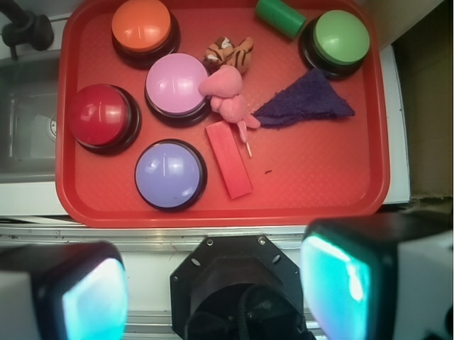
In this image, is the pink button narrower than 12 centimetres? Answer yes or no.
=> Yes.
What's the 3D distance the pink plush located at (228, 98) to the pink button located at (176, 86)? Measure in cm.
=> 5.9
